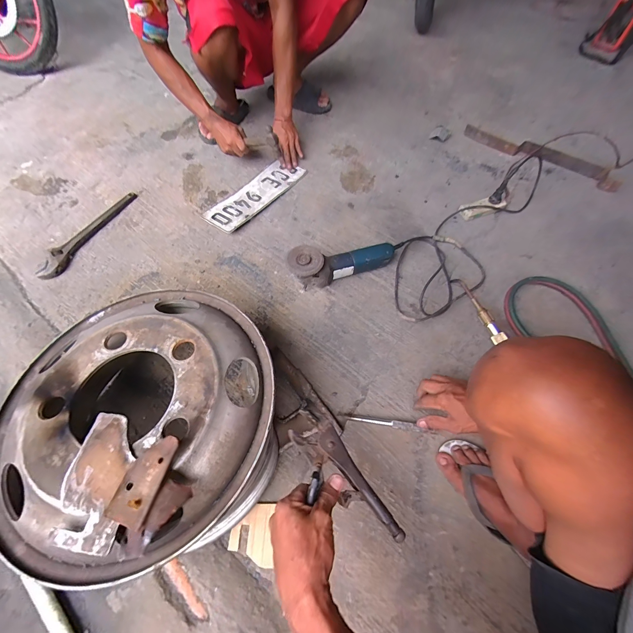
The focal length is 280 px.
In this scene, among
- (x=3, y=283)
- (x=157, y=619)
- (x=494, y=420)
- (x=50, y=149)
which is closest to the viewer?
(x=494, y=420)

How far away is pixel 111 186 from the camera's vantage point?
1013mm

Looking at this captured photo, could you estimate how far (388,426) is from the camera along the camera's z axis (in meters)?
0.577

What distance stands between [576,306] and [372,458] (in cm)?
64.4

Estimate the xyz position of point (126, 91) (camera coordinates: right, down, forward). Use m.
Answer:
(-0.932, -1.107, 1.373)

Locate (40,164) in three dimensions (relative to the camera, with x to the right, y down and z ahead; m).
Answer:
(-1.071, -0.590, 1.085)

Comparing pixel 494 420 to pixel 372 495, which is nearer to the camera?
pixel 494 420

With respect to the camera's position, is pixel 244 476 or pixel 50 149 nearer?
pixel 244 476

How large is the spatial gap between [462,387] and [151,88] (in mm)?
1848

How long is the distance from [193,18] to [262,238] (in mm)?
577

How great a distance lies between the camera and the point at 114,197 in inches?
38.60

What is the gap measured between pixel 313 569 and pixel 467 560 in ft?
1.206

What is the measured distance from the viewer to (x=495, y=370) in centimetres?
25.2

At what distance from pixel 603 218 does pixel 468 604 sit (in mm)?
1072

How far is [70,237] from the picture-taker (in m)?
0.901

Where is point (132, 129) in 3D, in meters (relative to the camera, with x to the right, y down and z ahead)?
(-0.791, -0.805, 1.203)

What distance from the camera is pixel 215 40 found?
749 millimetres

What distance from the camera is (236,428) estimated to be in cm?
40.3

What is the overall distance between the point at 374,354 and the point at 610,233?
0.830 meters

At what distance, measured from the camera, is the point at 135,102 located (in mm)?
1324

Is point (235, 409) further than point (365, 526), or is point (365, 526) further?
point (365, 526)

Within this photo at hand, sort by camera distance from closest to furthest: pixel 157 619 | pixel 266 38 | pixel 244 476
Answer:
1. pixel 244 476
2. pixel 157 619
3. pixel 266 38

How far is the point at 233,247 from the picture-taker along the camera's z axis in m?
0.839
